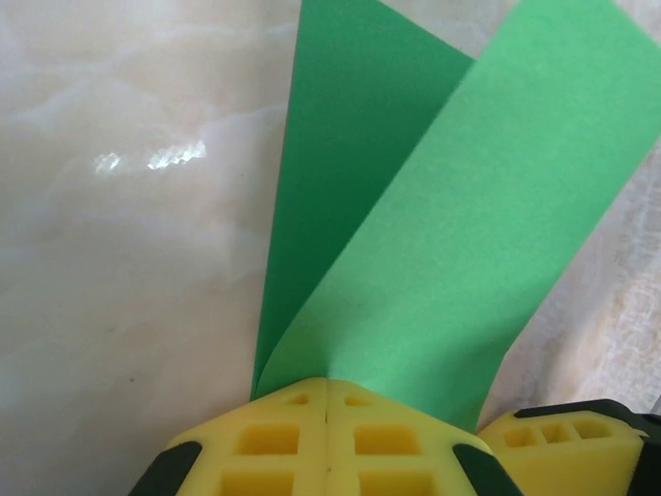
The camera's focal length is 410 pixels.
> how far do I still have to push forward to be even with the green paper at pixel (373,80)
roughly 2.1 centimetres
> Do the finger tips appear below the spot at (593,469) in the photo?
no
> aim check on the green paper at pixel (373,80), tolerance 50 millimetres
no
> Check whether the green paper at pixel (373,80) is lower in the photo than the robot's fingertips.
no
